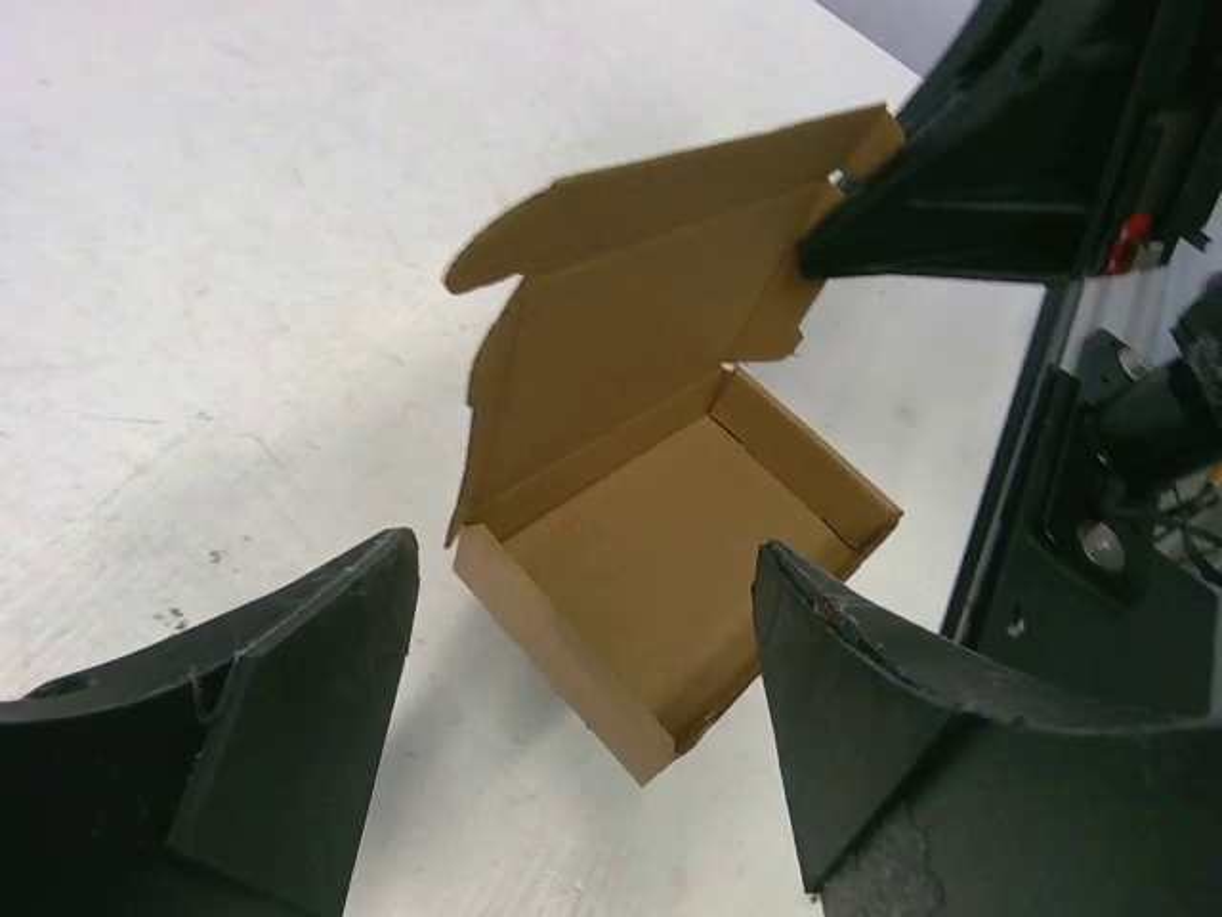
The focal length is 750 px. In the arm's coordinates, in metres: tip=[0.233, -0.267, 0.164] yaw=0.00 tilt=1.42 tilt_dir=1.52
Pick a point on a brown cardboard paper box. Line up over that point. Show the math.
Brown cardboard paper box: at (634, 467)
Where the gripper would land: (465, 709)
Offset right in the picture ≈ 0.039 m
Offset up in the picture ≈ 0.069 m
Picture right, in the arm's axes = (cos(yaw), sin(yaw)) = (cos(0.00), sin(0.00)) = (1.000, 0.000)
Picture up, in the arm's axes = (-sin(yaw), cos(yaw)) = (0.000, 1.000)
Move = offset right × picture right + offset up × picture up = 0.039 × (1.000, 0.000) + 0.069 × (0.000, 1.000) = (0.039, 0.069) m
Goal = tip + move = (0.233, -0.267) + (0.039, 0.069) = (0.272, -0.198) m
Distance to move = √(0.039² + 0.069²) = 0.079 m
Lined up already (within 0.02 m)? 0.079 ≥ 0.02, so no
